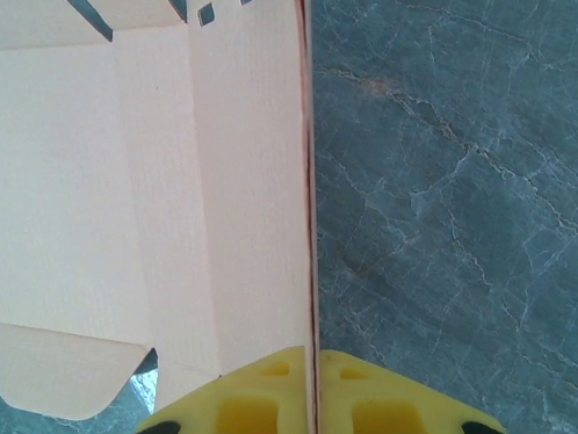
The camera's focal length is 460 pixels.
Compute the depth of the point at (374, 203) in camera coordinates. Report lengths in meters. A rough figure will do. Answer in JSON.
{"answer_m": 0.24}
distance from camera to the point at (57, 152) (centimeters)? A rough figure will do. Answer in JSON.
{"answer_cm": 21}
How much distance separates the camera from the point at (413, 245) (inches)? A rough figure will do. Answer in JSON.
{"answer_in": 9}
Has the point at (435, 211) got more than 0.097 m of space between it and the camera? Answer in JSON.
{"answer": true}
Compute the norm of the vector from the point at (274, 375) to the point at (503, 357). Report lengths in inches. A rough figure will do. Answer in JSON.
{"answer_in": 8}
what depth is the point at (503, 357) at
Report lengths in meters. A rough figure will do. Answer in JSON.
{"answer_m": 0.23}
